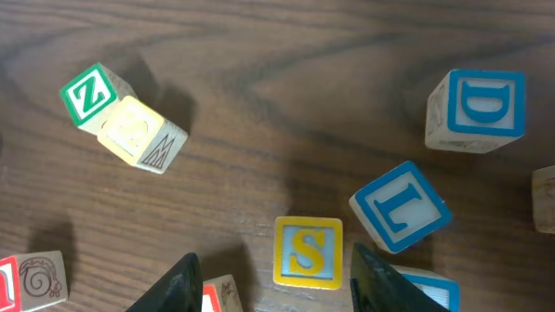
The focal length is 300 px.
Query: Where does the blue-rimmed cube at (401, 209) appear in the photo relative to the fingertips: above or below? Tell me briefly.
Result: In the photo, the blue-rimmed cube at (401, 209) is above the fingertips.
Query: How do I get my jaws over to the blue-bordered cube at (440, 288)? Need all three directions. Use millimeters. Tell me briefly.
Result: Estimate: 70 millimeters right, 24 millimeters down and 18 millimeters forward.
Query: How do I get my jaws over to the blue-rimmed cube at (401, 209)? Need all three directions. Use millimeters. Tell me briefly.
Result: Estimate: 57 millimeters right, 1 millimeter up and 38 millimeters forward.
